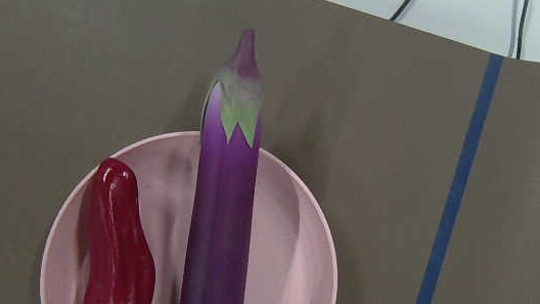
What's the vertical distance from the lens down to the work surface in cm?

34.7 cm

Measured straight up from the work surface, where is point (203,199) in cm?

5.4 cm

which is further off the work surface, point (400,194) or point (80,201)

point (80,201)

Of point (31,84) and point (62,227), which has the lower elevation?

point (31,84)

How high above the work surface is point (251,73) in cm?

6.6 cm

